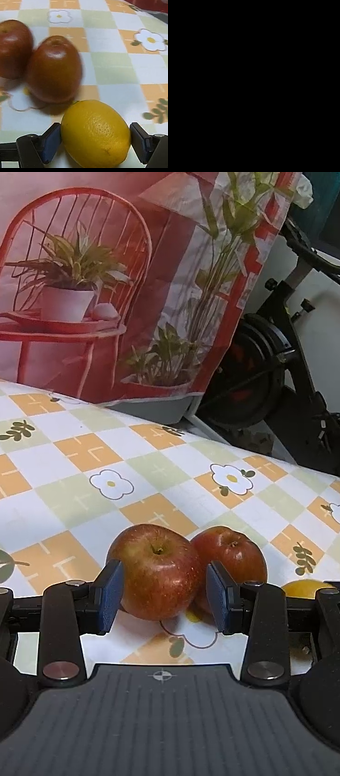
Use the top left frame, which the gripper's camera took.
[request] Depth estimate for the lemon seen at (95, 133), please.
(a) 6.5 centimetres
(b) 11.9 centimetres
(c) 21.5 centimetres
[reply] (b) 11.9 centimetres
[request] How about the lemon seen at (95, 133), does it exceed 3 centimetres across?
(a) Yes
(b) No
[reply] (a) Yes
